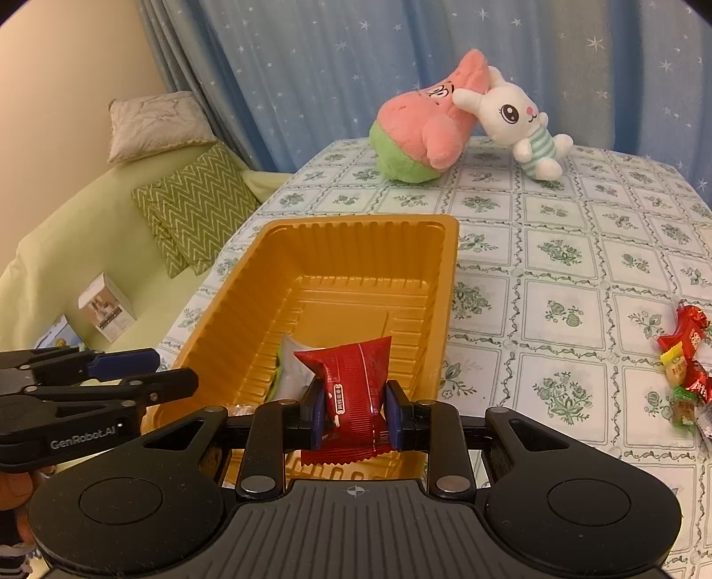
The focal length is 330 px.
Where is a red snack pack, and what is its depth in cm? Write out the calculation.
Location: (352, 370)
Endpoints: (342, 345), (350, 462)
Apparent size = sqrt((350 - 342)**2 + (462 - 345)**2) = 117 px
Physical size ~ 5.0 cm
Depth = focal length * physical size / apparent size = 330 * 5.0 / 117 = 14.1 cm
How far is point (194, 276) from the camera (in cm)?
107.1
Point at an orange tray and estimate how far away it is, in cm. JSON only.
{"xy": [327, 282], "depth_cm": 37.3}
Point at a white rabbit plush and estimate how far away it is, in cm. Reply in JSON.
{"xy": [512, 121], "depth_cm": 36.9}
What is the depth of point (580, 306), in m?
0.269
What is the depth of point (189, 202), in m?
1.024
